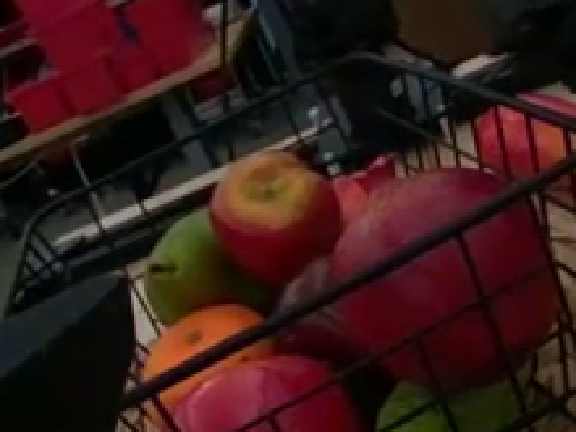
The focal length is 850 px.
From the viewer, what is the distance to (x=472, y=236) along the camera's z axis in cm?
27.7

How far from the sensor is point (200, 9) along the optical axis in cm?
235.2

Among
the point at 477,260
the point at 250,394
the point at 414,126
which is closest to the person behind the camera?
the point at 477,260

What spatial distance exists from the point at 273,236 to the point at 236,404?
118 millimetres

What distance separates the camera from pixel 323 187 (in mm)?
431

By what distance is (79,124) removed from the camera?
2.283 m

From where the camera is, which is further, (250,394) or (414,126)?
(414,126)

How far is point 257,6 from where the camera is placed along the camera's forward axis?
7.825 feet

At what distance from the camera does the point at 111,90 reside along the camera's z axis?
7.390 ft

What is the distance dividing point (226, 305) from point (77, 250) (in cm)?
45.9

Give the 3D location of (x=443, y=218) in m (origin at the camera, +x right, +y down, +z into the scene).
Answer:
(0.054, 0.001, 0.289)

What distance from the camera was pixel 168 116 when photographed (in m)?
2.429

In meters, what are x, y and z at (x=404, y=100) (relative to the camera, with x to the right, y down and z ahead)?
(0.104, -0.102, 0.741)

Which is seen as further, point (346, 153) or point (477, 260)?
point (346, 153)

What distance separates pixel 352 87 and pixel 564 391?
1.388ft

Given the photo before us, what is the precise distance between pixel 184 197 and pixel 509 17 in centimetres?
56.9

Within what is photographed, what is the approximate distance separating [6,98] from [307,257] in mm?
2046

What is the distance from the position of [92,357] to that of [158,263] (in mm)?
365

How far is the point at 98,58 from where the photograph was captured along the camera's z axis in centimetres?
221.9

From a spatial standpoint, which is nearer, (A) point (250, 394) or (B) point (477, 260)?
(B) point (477, 260)

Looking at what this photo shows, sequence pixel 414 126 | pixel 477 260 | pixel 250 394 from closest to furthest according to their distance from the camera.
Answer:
1. pixel 477 260
2. pixel 250 394
3. pixel 414 126

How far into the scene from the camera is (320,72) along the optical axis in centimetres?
67.8

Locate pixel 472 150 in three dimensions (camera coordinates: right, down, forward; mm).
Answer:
(148, -53, 665)
